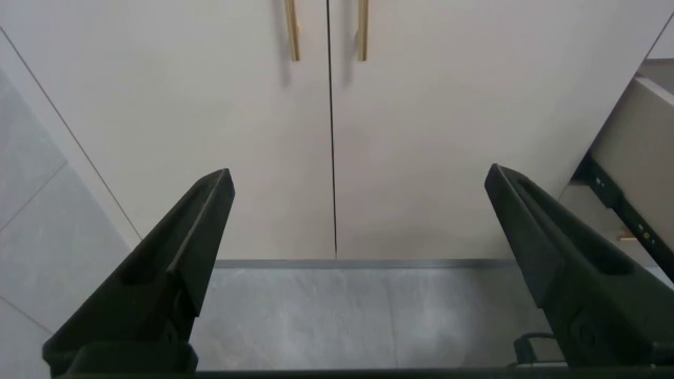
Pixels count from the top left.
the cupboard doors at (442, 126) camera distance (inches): 19.7
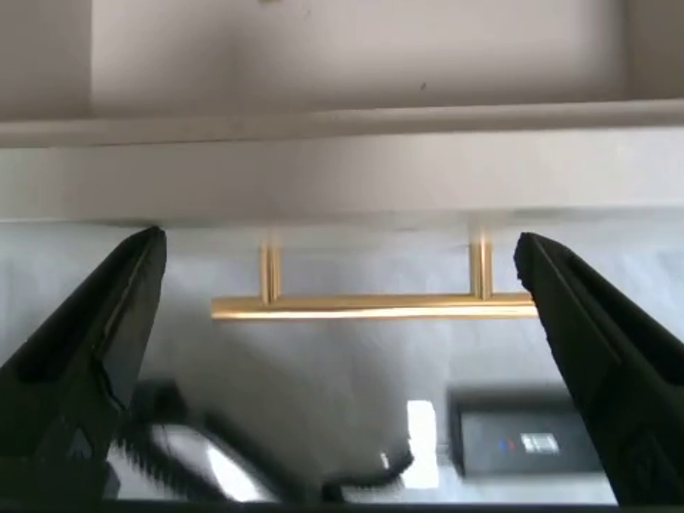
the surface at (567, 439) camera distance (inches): 26.6
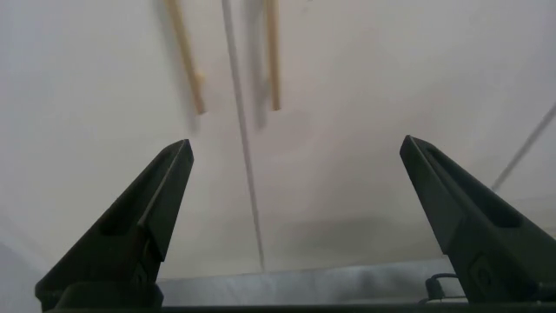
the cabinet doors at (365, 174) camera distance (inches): 15.7
